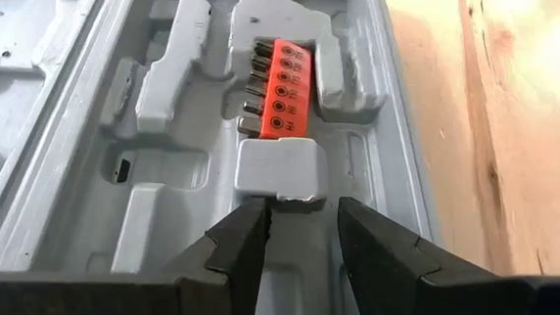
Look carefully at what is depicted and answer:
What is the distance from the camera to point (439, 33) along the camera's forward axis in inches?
6.54

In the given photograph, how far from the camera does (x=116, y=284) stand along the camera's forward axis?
35mm

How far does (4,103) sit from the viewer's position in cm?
13.4

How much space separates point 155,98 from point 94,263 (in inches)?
2.54

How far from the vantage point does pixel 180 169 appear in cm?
12.5

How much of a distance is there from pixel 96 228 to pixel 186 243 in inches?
1.30

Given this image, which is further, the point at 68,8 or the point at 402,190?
the point at 68,8

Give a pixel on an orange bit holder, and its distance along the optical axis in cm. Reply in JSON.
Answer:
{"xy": [283, 74], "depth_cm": 13.1}

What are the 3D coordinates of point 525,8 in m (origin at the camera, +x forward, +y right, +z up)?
(0.179, 0.137, 0.083)

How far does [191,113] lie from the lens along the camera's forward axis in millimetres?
133

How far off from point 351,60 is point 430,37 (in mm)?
55

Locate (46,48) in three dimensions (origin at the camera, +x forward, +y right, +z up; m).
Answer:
(0.139, -0.106, 0.050)

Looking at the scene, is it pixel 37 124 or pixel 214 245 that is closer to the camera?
pixel 214 245

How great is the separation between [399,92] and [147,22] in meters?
0.123

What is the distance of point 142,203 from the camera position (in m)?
0.112

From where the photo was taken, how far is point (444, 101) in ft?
0.475

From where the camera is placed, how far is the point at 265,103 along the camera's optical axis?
12.7 centimetres

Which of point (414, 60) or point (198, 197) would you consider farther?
point (414, 60)

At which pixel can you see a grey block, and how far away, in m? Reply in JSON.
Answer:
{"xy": [278, 168], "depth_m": 0.115}
